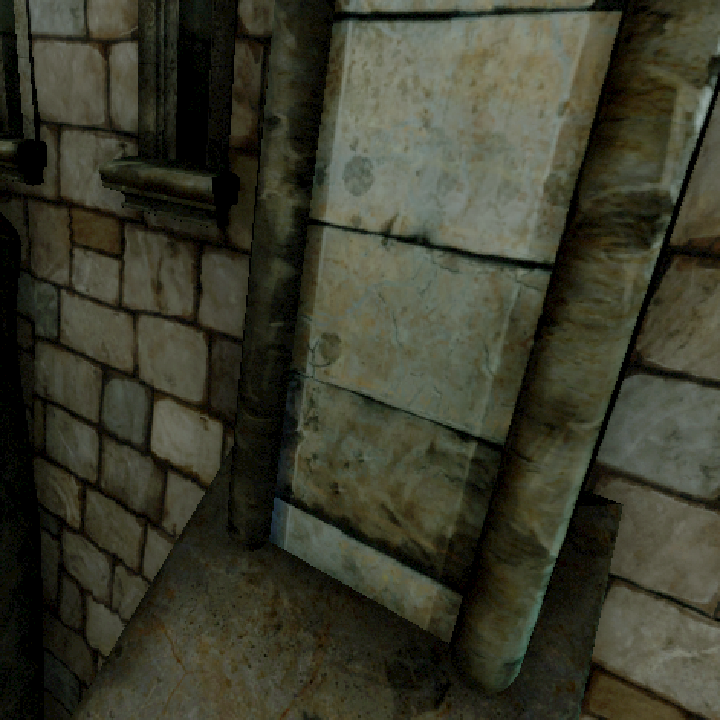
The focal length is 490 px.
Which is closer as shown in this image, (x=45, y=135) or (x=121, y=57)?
(x=121, y=57)

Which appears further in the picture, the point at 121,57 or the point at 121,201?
the point at 121,201

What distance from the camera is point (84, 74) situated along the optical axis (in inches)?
61.0

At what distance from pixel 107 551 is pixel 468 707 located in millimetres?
1829

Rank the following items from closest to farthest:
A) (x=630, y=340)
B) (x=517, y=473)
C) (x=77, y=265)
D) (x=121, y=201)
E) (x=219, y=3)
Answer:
1. (x=630, y=340)
2. (x=517, y=473)
3. (x=219, y=3)
4. (x=121, y=201)
5. (x=77, y=265)

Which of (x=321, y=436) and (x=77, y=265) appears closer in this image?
(x=321, y=436)

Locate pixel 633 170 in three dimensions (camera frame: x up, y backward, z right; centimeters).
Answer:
(23, -61, 33)

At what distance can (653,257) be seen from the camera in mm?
663

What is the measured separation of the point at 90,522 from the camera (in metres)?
2.20

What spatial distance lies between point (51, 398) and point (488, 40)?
2.25 metres

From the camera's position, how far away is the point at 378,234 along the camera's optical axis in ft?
2.65

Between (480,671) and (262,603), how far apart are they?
0.45 m

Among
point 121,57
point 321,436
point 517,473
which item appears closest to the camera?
point 517,473

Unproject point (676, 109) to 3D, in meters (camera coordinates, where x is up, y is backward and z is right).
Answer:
(0.29, -0.58, 0.36)

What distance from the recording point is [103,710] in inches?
40.4

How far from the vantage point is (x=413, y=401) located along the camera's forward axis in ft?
2.88

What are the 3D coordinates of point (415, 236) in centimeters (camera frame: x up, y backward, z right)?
(20, -78, 9)

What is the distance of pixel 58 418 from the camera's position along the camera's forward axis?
214cm

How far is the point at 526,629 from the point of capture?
0.91 m

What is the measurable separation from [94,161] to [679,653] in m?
2.23

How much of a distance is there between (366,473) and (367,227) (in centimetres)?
47

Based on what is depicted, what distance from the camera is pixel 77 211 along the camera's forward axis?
177 cm

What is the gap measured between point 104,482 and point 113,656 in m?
1.16
